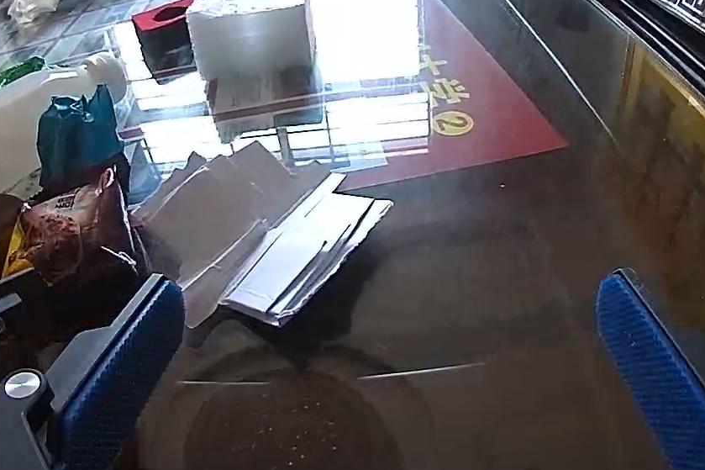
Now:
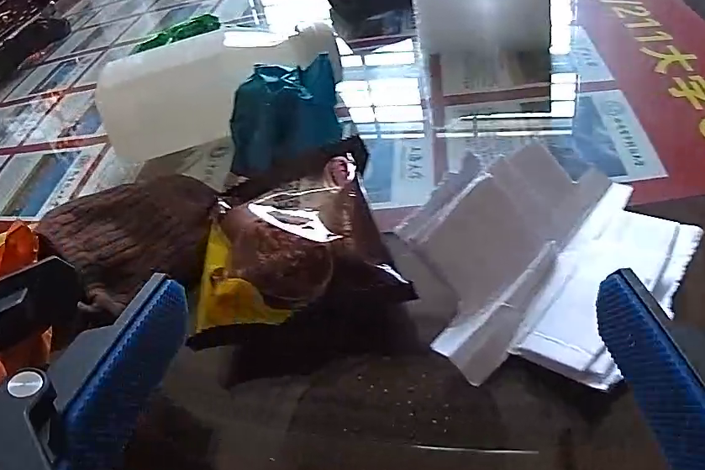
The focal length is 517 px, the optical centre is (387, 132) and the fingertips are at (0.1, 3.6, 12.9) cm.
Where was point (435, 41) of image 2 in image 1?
[211, 68]
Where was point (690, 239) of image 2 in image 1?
[379, 210]
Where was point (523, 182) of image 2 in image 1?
[241, 173]
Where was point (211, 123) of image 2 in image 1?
[30, 150]
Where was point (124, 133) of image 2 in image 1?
out of view
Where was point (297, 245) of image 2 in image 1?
[60, 234]
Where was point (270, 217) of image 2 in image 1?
[47, 214]
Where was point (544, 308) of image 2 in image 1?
[248, 270]
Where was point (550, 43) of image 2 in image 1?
[309, 61]
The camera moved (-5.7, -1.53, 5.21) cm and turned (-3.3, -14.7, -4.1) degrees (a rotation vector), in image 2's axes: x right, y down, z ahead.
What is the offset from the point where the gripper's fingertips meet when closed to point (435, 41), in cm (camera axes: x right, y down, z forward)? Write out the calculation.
Match in image 1: (211, 68)
Lens distortion: too large to triangulate
Depth ≈ 31.4 cm
Right of the camera = (x − centre x) × depth / focal length = (435 − 387) × 31.4 / 517 = 2.9 cm
Down from the camera = (y − centre y) × depth / focal length = (41 − 132) × 31.4 / 517 = -5.5 cm
Offset = (right, down, depth) − fingertips = (2.9, -5.5, 31.4) − (0.1, 3.6, 12.9) = (2.8, -9.1, 18.5) cm
Is that point where the fingertips would close? no
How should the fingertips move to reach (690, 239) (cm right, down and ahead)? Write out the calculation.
Match in image 1: (379, 210)
Lens distortion: too large to triangulate
Depth ≈ 15.7 cm
Right of the camera ≈ 10.7 cm
Down from the camera ≈ 3.8 cm
Offset = (right, down, depth) − fingertips = (10.7, 3.8, 15.7) − (0.1, 3.6, 12.9) = (10.6, 0.2, 2.8) cm
Is that point where the fingertips would close? no
